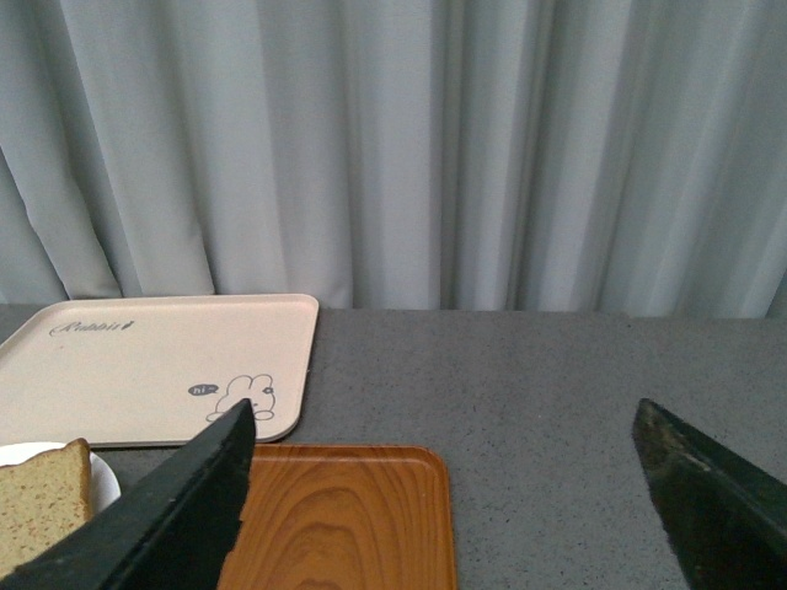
Report the distance the orange tray at pixel x=346, y=516 lies ahead of the fingertips along the gripper's heading. Answer in inches. Answer in JSON.

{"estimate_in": 7.1}

side-to-side offset of the orange tray at pixel x=346, y=516 from fingertips
Answer in inches. Answer in JSON. Use signs: + is right.

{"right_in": -1.9}

